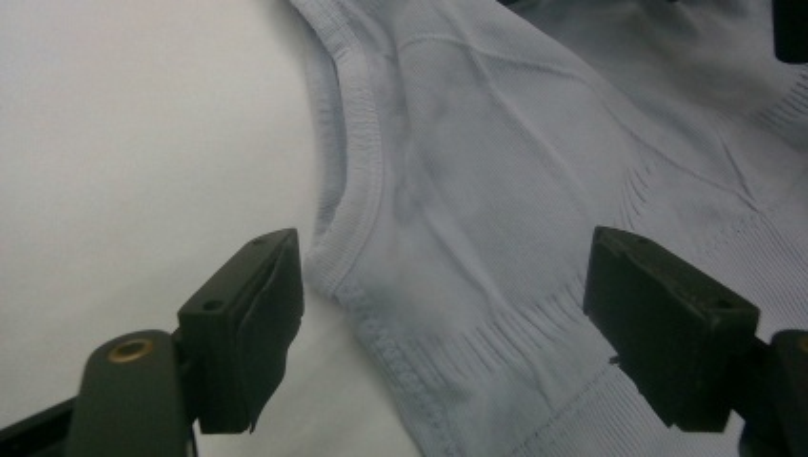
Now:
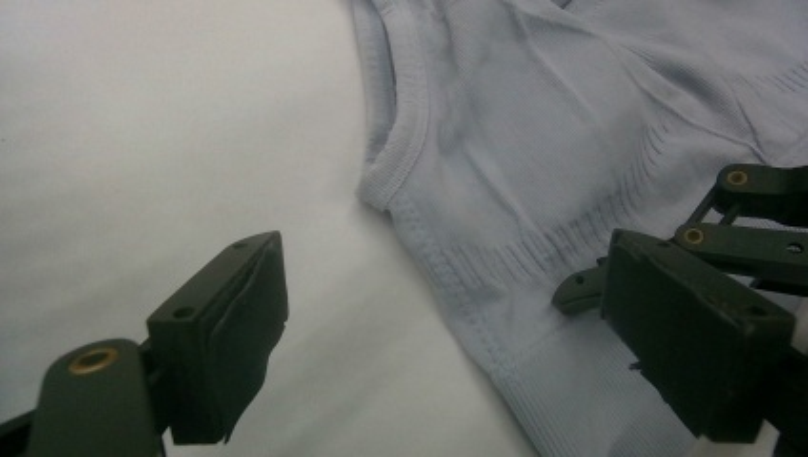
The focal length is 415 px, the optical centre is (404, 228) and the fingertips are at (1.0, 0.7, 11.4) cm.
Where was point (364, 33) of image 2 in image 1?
[316, 85]
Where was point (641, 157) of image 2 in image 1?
[625, 207]
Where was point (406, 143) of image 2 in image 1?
[356, 219]
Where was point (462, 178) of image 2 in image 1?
[422, 251]
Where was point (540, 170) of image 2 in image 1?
[510, 238]
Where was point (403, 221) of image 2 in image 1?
[353, 311]
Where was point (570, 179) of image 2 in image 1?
[544, 247]
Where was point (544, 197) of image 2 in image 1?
[515, 268]
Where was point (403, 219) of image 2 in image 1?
[352, 309]
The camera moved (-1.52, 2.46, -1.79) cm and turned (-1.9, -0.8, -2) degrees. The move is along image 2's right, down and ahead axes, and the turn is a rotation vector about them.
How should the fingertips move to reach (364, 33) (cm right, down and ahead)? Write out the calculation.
In image 1: (316, 85)
Lens distortion: small
With the camera's turn undone = (316, 85) rotated by (1.9, 0.8, 2) degrees = (326, 67)
Disparity in x = 326 − 364 = -38 px
Pixels from centre = 326 − 404 = -78 px
Depth = (focal length × move right − pixels from centre × move ahead) ÷ disparity = (415 × (-1.52) − (-78) × (-1.79)) ÷ (-38) = (-630.8 − 139.62) ÷ (-38) = -770.42 ÷ (-38) = 20.3 cm
Right of the camera = (x − centre x) × depth ÷ focal length = (364 − 404) × 20.3 ÷ 415 = -2.0 cm
Down from the camera = (y − centre y) × depth ÷ focal length = (33 − 228) × 20.3 ÷ 415 = -9.5 cm
From the fingertips = (right, down, depth) − fingertips = (-2.0, -9.5, 20.3) − (1.0, 0.7, 11.4) = (-3.0, -10.2, 8.9) cm
Between the fingers? no
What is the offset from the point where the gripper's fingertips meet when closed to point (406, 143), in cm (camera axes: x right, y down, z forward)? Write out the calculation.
In image 1: (356, 219)
Lens distortion: small
With the camera's turn undone = (356, 219) rotated by (1.9, 0.8, 2) degrees = (362, 204)
Disparity in y = 204 − 143 = 61 px
Pixels from centre = 204 − 228 = -24 px
Depth = (focal length × move down − pixels from centre × move ahead) ÷ disparity = (415 × 2.46 − (-24) × (-1.79)) ÷ 61 = (1020.9 − 42.96) ÷ 61 = 977.94 ÷ 61 = 16.0 cm
Right of the camera = (x − centre x) × depth ÷ focal length = (406 − 404) × 16.0 ÷ 415 = 0.1 cm
Down from the camera = (y − centre y) × depth ÷ focal length = (143 − 228) × 16.0 ÷ 415 = -3.3 cm
From the fingertips = (right, down, depth) − fingertips = (0.1, -3.3, 16.0) − (1.0, 0.7, 11.4) = (-0.9, -4.0, 4.6) cm
Between the fingers? no
